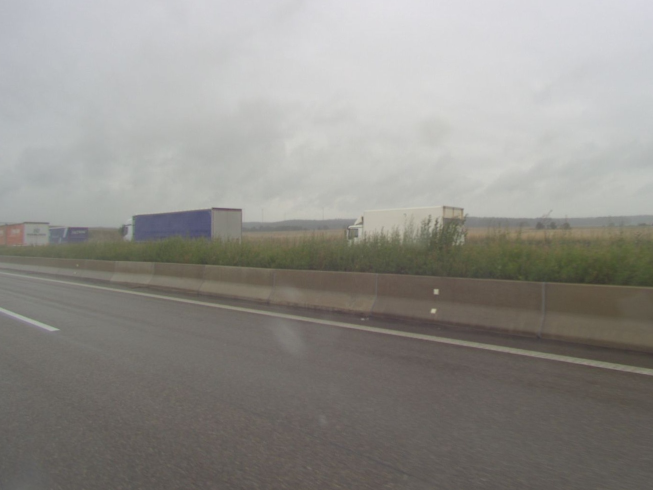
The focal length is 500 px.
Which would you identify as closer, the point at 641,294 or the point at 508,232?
the point at 641,294

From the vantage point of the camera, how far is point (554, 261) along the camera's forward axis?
7872 mm

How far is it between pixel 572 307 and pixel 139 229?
4422 cm

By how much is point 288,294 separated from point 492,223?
5.19 m

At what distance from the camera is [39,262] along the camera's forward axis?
1109 inches

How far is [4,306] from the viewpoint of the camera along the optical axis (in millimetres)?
13451

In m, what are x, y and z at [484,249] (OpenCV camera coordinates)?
(3.08, 0.09, 9.46)

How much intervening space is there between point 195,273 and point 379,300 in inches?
304

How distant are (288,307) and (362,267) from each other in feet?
7.40

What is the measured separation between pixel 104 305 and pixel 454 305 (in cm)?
895

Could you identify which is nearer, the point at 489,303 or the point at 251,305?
the point at 489,303

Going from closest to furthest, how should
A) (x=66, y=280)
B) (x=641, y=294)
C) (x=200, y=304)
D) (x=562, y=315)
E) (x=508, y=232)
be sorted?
(x=641, y=294), (x=562, y=315), (x=508, y=232), (x=200, y=304), (x=66, y=280)

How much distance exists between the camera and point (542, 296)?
24.6ft

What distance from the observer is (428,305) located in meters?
9.04

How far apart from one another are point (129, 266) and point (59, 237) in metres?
48.2

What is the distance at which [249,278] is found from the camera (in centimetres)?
1352

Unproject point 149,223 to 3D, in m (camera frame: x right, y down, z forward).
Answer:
(-15.29, -1.86, 44.89)

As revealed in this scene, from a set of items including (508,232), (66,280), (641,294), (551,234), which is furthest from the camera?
(66,280)

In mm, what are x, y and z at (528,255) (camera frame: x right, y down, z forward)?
(3490, 176, 8334)

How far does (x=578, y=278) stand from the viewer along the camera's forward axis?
7.31m

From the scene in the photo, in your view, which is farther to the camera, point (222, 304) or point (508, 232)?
point (222, 304)

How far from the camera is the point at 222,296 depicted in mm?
14077

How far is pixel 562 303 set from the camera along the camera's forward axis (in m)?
7.26
